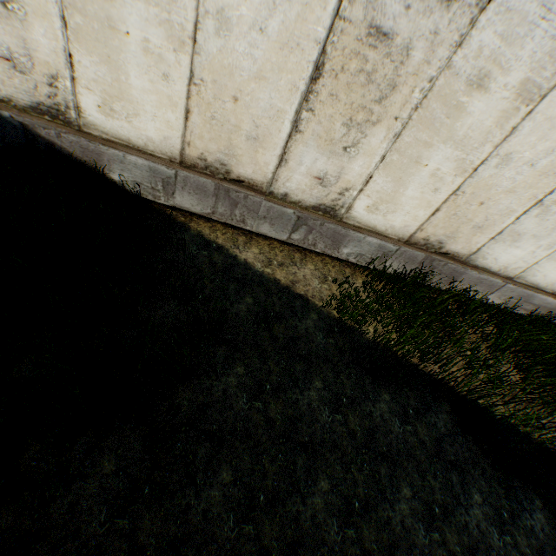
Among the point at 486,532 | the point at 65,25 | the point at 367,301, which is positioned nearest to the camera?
the point at 65,25

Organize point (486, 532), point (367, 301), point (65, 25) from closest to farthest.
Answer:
1. point (65, 25)
2. point (486, 532)
3. point (367, 301)

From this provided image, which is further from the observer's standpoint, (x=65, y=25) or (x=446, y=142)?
(x=446, y=142)

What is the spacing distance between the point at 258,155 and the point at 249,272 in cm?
162

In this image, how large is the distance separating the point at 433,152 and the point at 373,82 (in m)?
1.20

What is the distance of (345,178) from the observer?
3844 mm

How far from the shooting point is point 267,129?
3.40m

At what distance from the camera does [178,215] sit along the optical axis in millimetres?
4406

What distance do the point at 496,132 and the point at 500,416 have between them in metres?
3.68

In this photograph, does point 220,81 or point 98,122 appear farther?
point 98,122

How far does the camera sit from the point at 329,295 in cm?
442

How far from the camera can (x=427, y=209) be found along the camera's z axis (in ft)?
13.7

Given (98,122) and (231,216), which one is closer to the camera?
(98,122)

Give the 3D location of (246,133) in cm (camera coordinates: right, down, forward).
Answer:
(-39, -179, 344)

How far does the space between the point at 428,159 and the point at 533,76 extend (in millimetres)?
1155

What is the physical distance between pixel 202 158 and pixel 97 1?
1637mm

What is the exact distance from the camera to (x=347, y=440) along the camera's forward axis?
315cm

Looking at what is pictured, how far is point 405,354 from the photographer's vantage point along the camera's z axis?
4.01 metres

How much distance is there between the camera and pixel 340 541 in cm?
255

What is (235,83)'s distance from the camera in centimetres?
305

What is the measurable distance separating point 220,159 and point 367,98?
1.92 meters

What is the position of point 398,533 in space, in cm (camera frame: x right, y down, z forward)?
(119, 253, 275)

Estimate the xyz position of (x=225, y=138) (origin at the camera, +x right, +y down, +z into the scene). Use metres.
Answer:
(-0.66, -1.75, 3.50)
